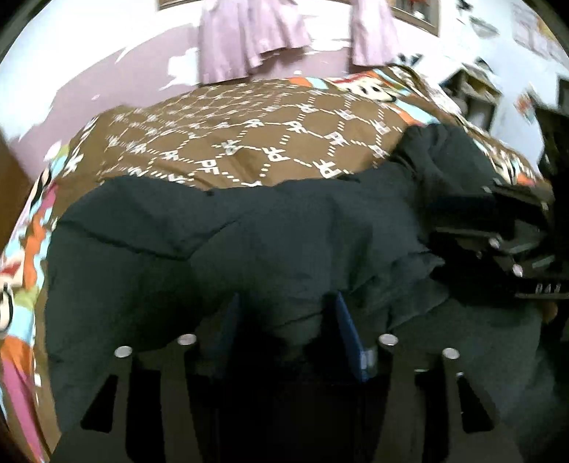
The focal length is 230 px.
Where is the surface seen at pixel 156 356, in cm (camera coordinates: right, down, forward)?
(-4.7, 4.5, 6.3)

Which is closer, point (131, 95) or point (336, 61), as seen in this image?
point (131, 95)

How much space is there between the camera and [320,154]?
0.306 metres

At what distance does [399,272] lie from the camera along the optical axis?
125mm

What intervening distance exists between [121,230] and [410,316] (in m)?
0.190

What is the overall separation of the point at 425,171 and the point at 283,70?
0.938 metres

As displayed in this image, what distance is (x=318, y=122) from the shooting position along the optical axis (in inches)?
13.39

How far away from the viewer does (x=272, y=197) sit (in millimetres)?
145

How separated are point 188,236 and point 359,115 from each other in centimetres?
36.4

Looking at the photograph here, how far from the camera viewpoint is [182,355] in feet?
0.209

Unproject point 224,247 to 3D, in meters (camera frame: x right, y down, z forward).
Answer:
(-0.035, 0.009, 0.126)

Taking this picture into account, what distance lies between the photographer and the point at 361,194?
5.99 inches

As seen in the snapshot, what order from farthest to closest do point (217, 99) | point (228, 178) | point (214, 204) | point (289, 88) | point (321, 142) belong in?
point (217, 99), point (289, 88), point (321, 142), point (228, 178), point (214, 204)

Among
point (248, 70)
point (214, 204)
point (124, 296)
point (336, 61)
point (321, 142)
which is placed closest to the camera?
point (124, 296)

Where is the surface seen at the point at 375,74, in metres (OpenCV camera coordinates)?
(0.447, -0.785, 0.849)

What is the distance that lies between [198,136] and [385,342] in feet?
1.221

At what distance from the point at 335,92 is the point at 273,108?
0.456 ft

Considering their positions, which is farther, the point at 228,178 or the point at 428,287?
the point at 228,178

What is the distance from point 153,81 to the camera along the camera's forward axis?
2.051 ft

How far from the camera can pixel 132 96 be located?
0.618m

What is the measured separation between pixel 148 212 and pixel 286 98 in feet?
1.272

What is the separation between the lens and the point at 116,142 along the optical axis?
395 mm
